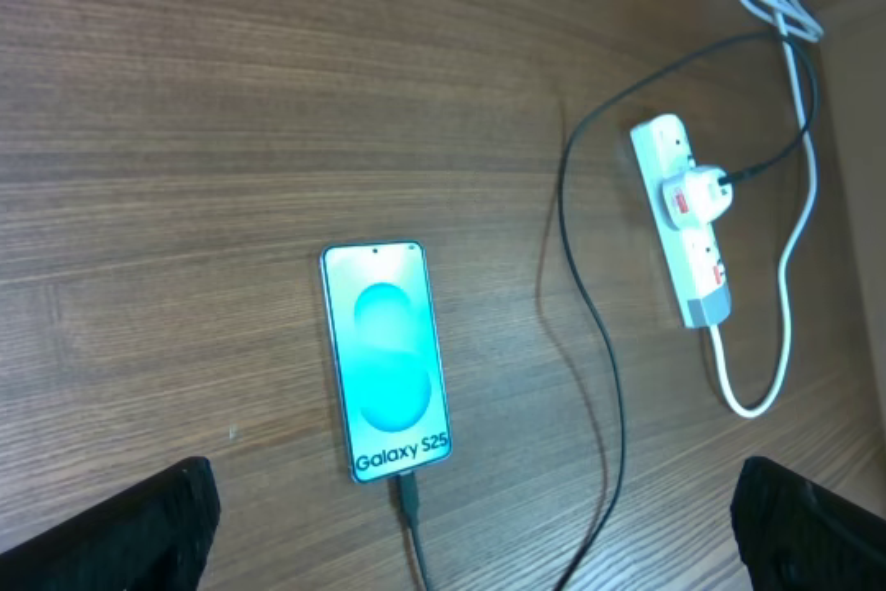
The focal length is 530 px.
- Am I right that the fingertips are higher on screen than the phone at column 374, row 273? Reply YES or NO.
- NO.
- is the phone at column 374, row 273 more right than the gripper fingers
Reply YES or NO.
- NO.
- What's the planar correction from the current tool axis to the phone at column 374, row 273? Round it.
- Left 0.07m and down 0.06m.
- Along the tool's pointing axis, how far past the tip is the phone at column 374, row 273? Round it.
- ~0.24m.
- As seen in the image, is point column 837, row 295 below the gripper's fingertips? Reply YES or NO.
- NO.
